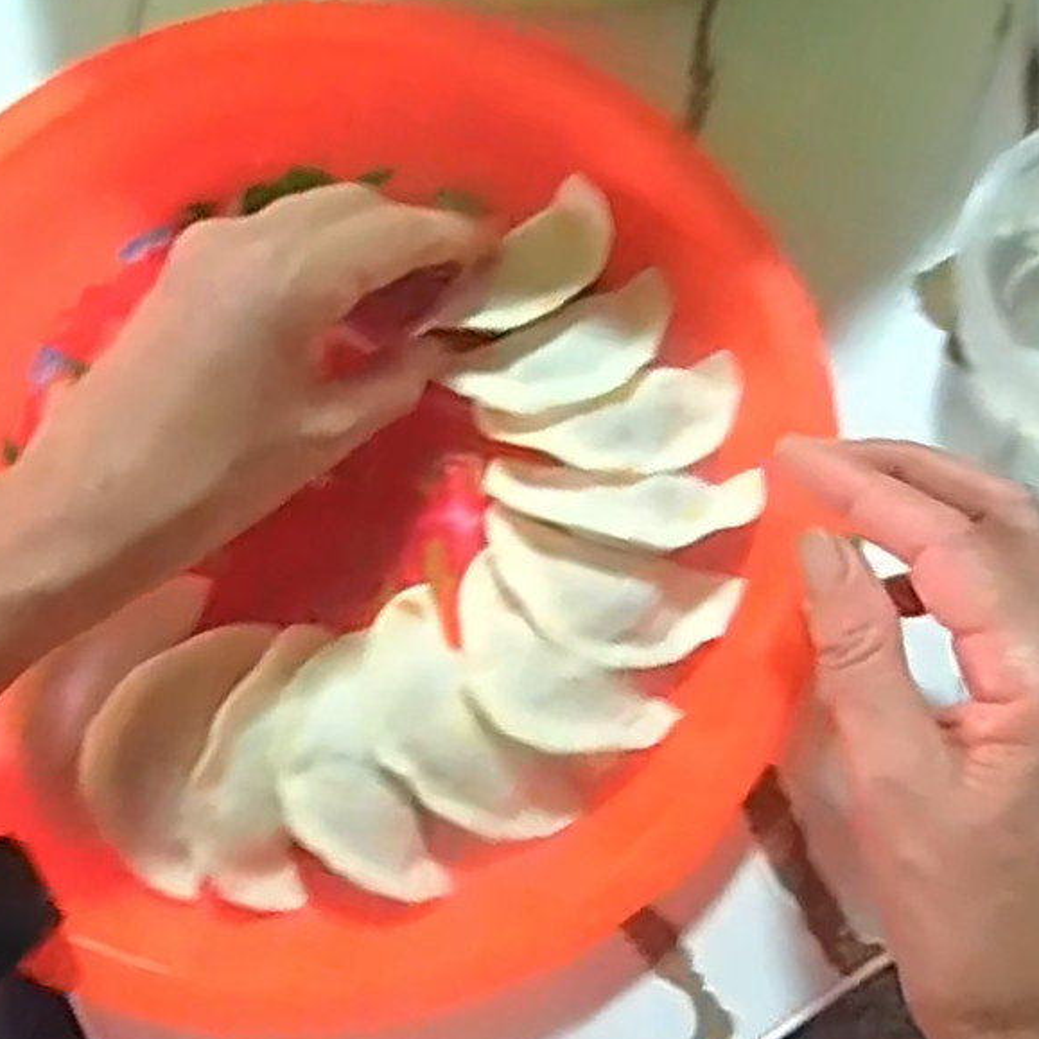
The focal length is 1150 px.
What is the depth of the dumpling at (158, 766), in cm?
32.1
